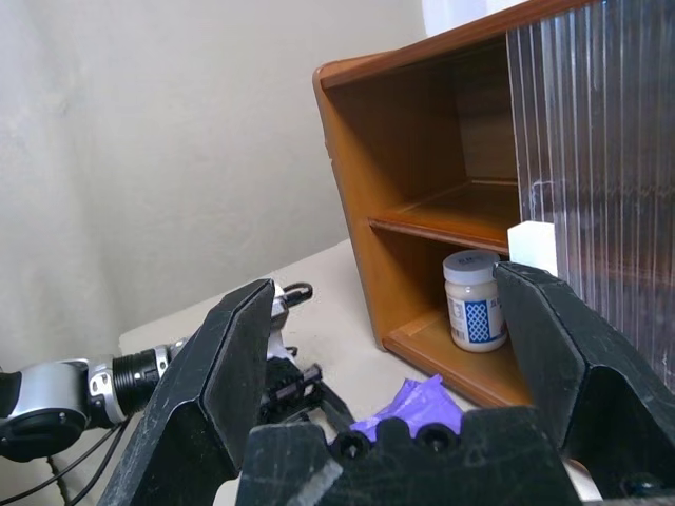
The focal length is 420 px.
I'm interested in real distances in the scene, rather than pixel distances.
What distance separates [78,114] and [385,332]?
558 mm

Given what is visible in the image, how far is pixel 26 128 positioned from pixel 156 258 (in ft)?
0.865

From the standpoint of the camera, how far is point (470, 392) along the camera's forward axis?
30.4 cm

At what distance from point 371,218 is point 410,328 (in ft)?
0.393

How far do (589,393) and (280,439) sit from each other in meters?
0.048

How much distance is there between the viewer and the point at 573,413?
66mm

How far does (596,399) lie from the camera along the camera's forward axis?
64 mm

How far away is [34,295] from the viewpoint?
62.1cm

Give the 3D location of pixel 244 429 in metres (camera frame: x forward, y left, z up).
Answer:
(0.075, 0.016, -0.032)

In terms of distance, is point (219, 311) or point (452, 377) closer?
point (219, 311)

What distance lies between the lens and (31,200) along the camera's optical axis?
1.954ft

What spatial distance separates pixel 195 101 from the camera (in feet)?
2.245

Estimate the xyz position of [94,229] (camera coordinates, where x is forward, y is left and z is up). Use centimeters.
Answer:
(65.1, 38.0, 3.7)

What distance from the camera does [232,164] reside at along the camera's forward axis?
73.2 cm

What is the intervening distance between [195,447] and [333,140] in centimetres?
28.8

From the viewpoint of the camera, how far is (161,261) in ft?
2.353

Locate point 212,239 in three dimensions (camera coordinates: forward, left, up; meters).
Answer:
(0.749, 0.220, 0.024)

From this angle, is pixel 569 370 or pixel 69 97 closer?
pixel 569 370

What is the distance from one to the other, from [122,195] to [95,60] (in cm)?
20.1

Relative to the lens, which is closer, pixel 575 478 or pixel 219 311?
pixel 219 311

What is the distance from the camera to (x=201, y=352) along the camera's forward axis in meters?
0.073

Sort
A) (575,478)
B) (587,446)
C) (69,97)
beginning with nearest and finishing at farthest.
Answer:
(587,446) < (575,478) < (69,97)

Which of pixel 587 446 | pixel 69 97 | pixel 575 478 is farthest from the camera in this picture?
pixel 69 97
